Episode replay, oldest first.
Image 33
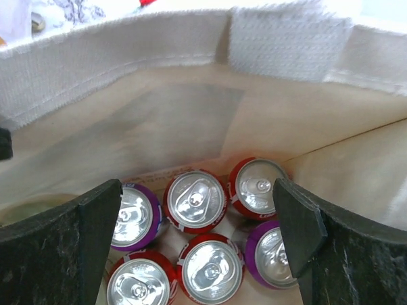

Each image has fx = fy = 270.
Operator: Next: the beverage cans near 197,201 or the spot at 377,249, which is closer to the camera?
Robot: spot at 377,249
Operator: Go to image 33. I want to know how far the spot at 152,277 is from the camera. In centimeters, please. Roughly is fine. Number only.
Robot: 24
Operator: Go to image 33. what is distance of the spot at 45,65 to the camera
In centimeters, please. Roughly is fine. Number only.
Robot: 9
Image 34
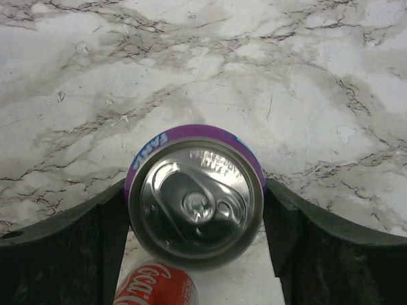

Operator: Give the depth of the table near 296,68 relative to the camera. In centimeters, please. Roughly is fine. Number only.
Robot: 22
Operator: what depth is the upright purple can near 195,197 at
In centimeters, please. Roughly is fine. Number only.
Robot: 12
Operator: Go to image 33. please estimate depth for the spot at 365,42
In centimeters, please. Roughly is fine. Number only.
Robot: 8
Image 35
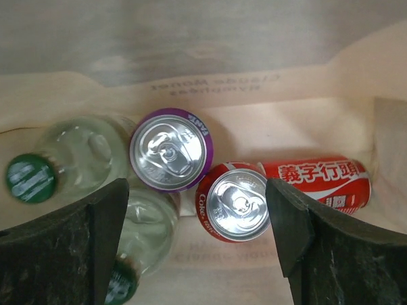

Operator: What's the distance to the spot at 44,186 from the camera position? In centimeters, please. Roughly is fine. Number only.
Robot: 14
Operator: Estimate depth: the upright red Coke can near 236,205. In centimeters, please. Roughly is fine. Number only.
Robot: 20
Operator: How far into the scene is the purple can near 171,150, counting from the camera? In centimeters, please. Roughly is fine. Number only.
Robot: 19
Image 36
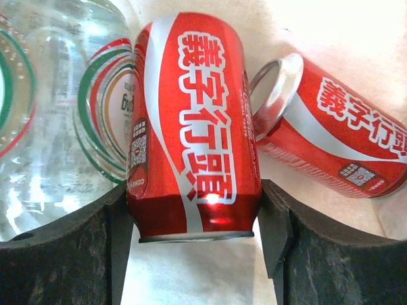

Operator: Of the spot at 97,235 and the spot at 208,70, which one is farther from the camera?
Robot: spot at 208,70
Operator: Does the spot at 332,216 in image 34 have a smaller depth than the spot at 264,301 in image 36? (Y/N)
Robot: Y
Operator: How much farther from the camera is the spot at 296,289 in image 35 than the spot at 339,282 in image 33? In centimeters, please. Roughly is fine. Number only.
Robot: 3
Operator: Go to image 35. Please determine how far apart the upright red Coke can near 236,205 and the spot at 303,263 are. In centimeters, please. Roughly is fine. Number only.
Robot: 10
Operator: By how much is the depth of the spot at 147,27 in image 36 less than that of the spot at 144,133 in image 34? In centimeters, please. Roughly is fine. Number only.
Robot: 9
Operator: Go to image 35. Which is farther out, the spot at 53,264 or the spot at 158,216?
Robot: spot at 158,216
